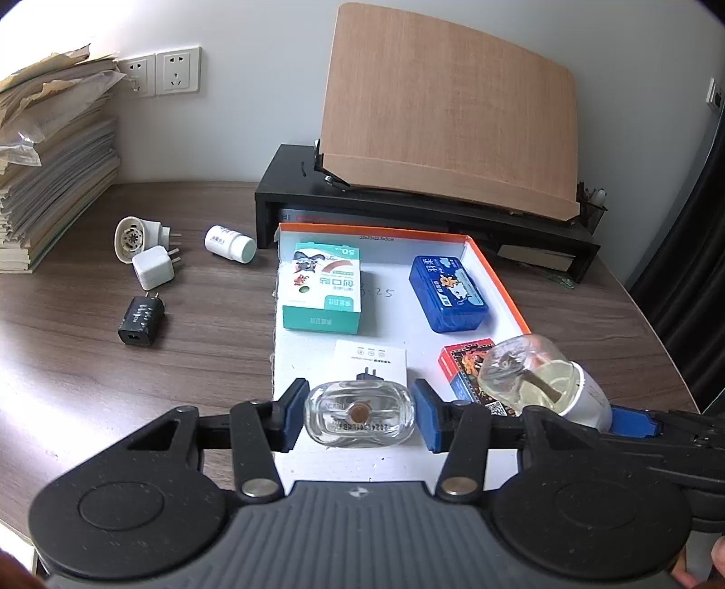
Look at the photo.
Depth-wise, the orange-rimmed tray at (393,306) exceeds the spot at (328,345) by five centimetres.
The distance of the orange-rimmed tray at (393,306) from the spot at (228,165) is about forty centimetres.
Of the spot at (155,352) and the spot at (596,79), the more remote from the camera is the spot at (596,79).
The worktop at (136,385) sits twenty-four centimetres from the camera.
